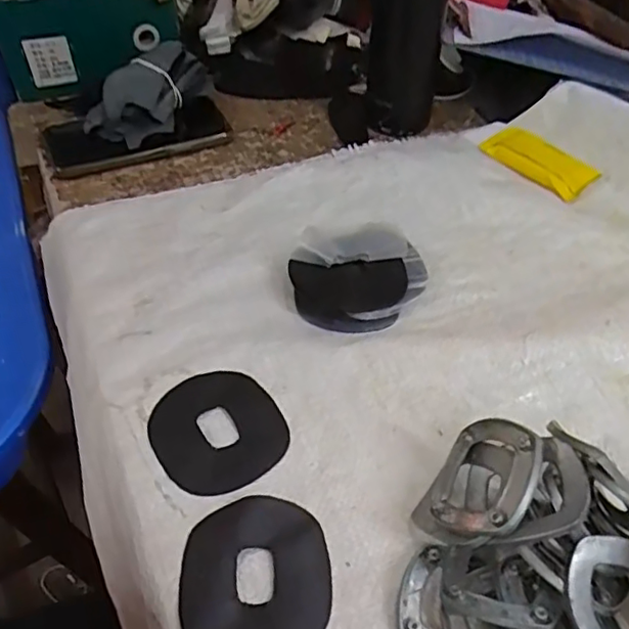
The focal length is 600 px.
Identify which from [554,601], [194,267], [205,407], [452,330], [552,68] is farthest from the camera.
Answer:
[552,68]

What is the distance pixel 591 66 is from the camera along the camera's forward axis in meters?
0.62

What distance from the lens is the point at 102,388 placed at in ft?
1.24

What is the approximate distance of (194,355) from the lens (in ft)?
1.31

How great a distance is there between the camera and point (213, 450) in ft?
1.16

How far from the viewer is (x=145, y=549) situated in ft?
1.03

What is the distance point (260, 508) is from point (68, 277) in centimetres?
25.0

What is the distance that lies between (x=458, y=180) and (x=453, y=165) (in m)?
0.03

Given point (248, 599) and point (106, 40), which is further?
point (106, 40)

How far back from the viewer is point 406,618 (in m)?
0.29

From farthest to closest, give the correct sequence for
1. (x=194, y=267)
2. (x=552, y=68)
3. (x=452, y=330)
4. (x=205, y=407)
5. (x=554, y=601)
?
(x=552, y=68)
(x=194, y=267)
(x=452, y=330)
(x=205, y=407)
(x=554, y=601)

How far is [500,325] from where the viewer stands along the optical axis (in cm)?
42.6

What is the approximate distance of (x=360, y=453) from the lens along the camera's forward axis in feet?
1.17

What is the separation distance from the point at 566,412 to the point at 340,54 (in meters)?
0.49

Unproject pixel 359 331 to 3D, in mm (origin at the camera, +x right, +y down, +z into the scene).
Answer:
(31, 13, 422)

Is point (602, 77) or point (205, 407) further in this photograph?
point (602, 77)

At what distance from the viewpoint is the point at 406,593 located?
0.29 metres

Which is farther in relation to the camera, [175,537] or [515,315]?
[515,315]

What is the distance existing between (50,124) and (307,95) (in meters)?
0.26

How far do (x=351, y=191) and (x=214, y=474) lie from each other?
285 millimetres

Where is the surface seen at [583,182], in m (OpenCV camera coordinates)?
(0.235, -0.115, 0.539)

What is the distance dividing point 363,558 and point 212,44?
563mm

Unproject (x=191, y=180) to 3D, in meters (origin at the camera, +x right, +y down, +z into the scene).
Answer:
(-0.111, -0.120, 0.549)
